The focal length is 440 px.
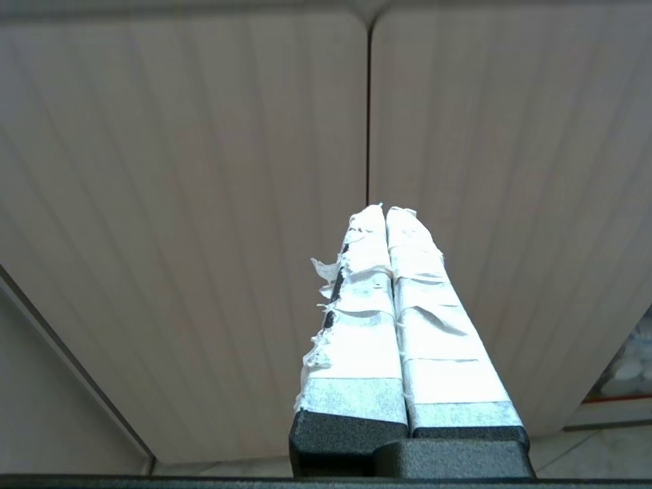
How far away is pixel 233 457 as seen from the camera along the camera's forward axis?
922 millimetres

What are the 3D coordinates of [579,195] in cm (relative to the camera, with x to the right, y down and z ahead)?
(27.7, -5.4, 47.2)

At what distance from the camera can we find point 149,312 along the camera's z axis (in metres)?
0.584

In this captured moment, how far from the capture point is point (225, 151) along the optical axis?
0.422m

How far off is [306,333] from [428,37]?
1.347 feet

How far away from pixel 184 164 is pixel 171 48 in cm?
10.8

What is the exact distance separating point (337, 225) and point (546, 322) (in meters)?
0.367

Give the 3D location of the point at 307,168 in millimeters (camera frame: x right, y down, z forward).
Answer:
(-18, -73, 437)

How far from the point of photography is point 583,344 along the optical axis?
2.212ft

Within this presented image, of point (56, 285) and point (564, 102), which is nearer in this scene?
point (564, 102)

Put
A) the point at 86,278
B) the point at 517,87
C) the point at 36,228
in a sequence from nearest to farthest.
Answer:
the point at 517,87 → the point at 36,228 → the point at 86,278

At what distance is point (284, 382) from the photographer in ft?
2.347

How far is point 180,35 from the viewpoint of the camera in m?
0.352

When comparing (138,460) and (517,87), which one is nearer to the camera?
(517,87)

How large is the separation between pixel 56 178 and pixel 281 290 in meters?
0.265

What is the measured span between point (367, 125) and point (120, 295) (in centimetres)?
37.1

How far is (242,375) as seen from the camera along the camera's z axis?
2.289 feet

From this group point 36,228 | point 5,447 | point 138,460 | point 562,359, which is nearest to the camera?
point 36,228

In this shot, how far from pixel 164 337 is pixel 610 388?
0.898m

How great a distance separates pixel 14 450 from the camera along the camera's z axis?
0.620 m

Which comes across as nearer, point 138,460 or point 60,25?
point 60,25

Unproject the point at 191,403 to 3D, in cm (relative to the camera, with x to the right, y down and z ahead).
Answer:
(-22.6, 26.9, 75.7)

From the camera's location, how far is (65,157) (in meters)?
0.427
